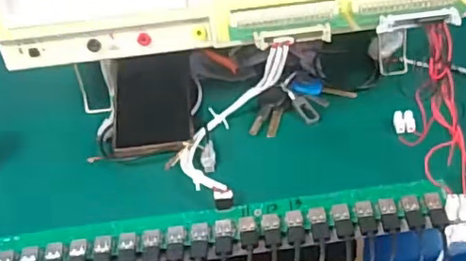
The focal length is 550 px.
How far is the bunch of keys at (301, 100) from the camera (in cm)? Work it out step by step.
Edge pixels: (249, 133), (356, 93)
Actual span ≈ 11.6 cm
Span in the image = √((356 - 249)² + (133 - 93)²) = 114 px
Distance = focal length × actual span / span in the image = 550 × 11.6 / 114 = 56.0 cm
